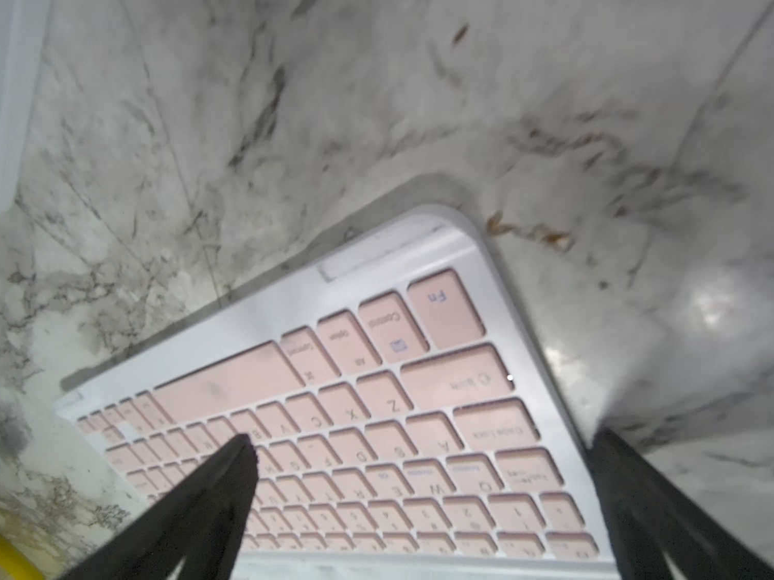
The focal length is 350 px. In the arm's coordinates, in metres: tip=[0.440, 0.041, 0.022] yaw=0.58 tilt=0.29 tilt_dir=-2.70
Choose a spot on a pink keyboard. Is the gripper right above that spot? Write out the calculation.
Pink keyboard: at (387, 403)
Going straight down, the gripper lands at: (440, 427)
Offset right in the picture ≈ -0.017 m
Offset up in the picture ≈ 0.005 m
Picture right, in the arm's axes = (cos(yaw), sin(yaw)) = (cos(0.58), sin(0.58)) = (0.836, 0.548)
Picture up, in the arm's axes = (-sin(yaw), cos(yaw)) = (-0.548, 0.836)
Move = offset right * picture right + offset up * picture up = -0.017 * (0.836, 0.548) + 0.005 * (-0.548, 0.836) = (-0.017, -0.005) m
New position = tip + move = (0.440, 0.041) + (-0.017, -0.005) = (0.423, 0.036) m
Distance to move = sqrt((-0.017)^2 + (-0.005)^2) = 0.018 m
Lined up (within 0.02 m)? 0.018 < 0.02, so yes
